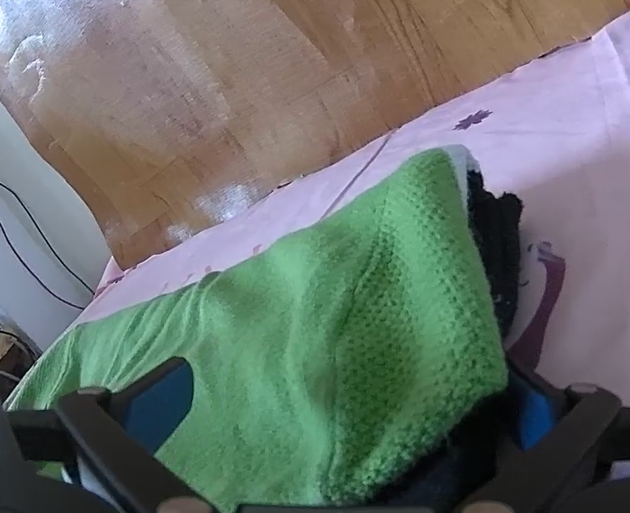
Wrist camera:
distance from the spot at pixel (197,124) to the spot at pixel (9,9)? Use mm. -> Best guess: 341 millimeters.
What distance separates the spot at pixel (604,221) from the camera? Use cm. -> Maybe 17.8 centimeters.
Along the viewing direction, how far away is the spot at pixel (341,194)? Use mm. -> Approximately 426 millimeters.
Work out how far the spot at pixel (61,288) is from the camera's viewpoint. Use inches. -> Maybe 34.5 inches.
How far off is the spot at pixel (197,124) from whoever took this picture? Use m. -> I'd estimate 0.555 meters.
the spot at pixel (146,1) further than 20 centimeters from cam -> yes
